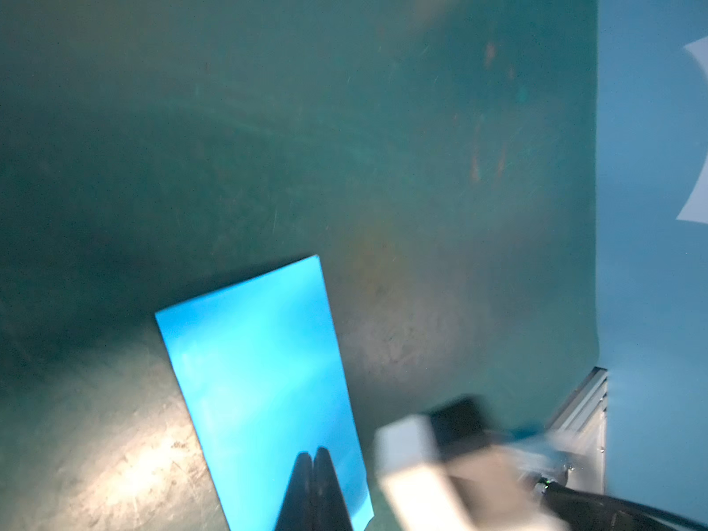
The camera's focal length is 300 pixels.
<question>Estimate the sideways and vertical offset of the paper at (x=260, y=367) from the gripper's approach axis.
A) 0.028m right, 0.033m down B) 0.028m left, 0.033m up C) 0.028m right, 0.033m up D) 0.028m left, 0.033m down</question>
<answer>D</answer>
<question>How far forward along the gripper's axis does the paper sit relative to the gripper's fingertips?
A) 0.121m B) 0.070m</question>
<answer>B</answer>
